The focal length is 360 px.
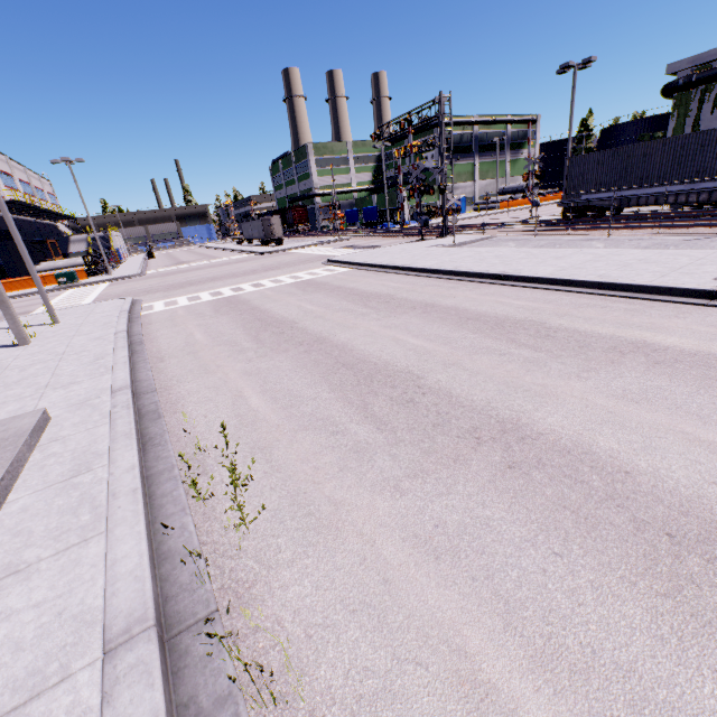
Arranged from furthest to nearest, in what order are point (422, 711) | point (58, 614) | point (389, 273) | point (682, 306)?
point (389, 273), point (682, 306), point (58, 614), point (422, 711)

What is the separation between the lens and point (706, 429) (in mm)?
4234

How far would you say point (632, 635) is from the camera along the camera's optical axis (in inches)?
96.1

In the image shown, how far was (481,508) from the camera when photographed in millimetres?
3600

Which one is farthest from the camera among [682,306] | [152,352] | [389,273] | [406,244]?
[406,244]

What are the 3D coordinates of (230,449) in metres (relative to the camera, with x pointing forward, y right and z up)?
(5.12, -1.83, -1.30)

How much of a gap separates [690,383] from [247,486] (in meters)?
6.30

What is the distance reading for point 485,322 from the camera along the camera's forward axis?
878 cm

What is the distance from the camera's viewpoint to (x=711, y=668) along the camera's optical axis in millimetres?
2232

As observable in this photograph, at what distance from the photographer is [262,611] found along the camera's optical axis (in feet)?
9.59

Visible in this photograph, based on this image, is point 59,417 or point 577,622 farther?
point 59,417

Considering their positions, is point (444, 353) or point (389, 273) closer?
point (444, 353)

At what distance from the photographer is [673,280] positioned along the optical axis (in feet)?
29.7

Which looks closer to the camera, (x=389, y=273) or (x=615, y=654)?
(x=615, y=654)

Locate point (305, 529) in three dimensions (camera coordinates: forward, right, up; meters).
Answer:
(3.64, -0.54, -1.73)

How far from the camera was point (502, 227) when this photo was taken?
26.7 m

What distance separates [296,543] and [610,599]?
103 inches

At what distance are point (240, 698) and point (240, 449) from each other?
3.03 m

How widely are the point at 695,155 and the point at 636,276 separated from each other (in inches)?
584

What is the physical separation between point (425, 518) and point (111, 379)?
7.32m

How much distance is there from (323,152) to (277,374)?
69.8 metres

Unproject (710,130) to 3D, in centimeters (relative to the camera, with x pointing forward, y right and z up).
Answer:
(1742, 1712, 1108)

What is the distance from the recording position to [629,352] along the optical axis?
6316mm
